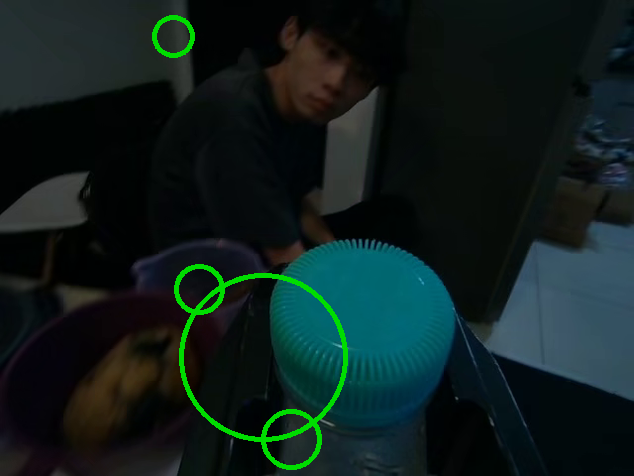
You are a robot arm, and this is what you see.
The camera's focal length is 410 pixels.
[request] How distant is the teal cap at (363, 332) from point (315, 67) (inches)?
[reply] 27.8in
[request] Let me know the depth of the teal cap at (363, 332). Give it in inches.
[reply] 2.4in
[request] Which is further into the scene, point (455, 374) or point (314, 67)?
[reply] point (314, 67)
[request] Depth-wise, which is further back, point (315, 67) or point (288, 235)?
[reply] point (288, 235)
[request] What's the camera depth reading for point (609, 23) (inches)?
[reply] 39.0in
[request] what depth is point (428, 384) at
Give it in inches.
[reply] 2.4in
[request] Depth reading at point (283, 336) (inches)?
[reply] 2.5in
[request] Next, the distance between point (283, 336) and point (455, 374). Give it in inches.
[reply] 1.3in
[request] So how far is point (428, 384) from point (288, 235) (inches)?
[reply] 29.9in
